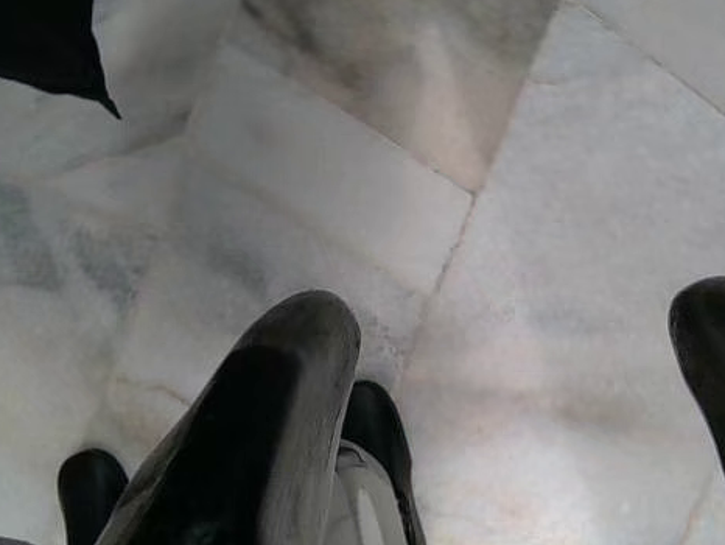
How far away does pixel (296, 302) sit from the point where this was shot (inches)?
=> Somewhere near 3.6 inches.
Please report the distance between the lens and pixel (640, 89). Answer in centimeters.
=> About 59.5 centimeters from the camera.
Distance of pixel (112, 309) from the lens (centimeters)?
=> Close to 63.7 centimeters.
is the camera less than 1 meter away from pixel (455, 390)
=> Yep
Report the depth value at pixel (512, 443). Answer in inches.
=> 23.7 inches or so.
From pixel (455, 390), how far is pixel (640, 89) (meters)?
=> Close to 0.343 meters.
